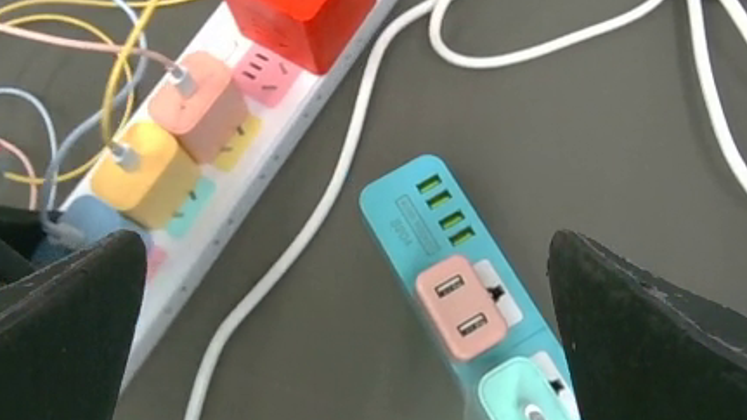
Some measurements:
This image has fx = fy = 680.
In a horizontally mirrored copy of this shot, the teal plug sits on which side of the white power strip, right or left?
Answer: left
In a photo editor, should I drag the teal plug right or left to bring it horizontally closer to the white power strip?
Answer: left
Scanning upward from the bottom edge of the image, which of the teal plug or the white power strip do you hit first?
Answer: the teal plug
